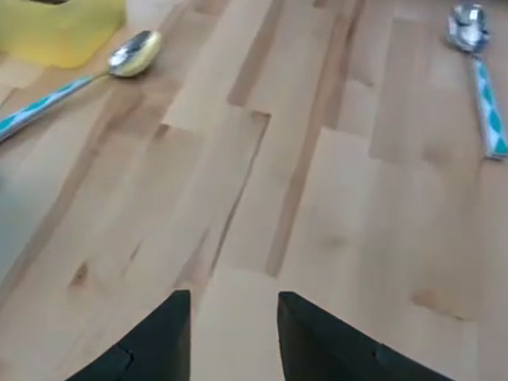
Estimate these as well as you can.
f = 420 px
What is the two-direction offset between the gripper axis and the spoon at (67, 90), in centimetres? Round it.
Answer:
left 13cm, up 5cm
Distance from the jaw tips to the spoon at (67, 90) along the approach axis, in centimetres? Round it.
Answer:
29cm
